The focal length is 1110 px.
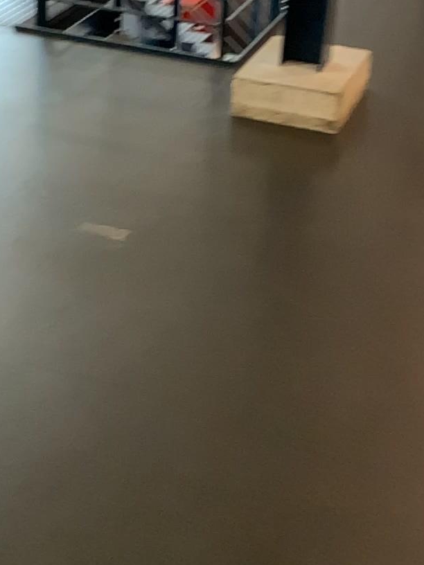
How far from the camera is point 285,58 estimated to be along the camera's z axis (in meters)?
3.97

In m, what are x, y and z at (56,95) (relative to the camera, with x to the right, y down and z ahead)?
(-0.56, -0.68, 3.97)

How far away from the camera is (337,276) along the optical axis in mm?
3017

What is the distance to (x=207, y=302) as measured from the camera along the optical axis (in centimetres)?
287

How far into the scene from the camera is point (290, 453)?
93.8 inches

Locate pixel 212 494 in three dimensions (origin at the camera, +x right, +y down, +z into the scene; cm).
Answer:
(0, 41, 226)

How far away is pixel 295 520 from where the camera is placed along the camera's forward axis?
7.27 feet

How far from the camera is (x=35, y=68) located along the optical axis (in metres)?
4.17

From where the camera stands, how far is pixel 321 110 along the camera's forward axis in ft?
12.4

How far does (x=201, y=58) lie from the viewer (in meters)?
4.35

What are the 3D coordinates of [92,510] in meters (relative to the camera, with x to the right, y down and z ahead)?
(-0.23, 0.43, 2.19)

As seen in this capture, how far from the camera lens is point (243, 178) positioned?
350 centimetres
